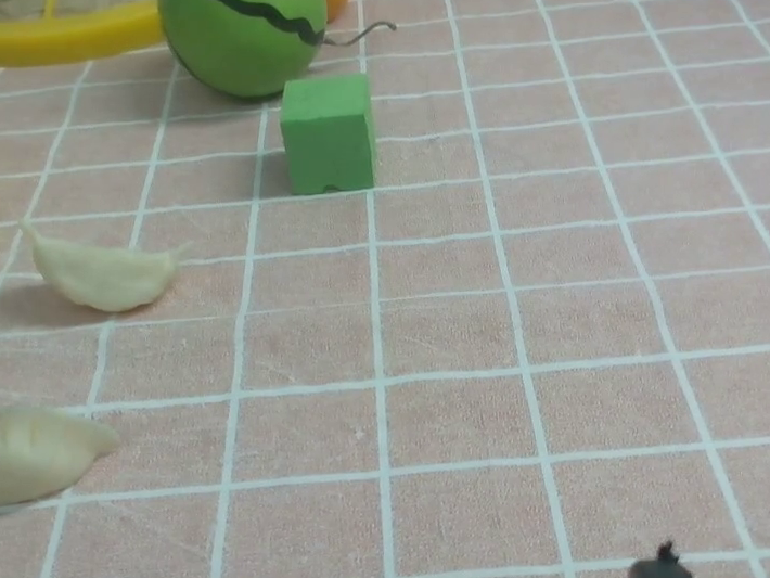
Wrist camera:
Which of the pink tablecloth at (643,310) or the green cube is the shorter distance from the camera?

the pink tablecloth

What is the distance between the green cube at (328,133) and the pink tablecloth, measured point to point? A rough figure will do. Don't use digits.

six inches

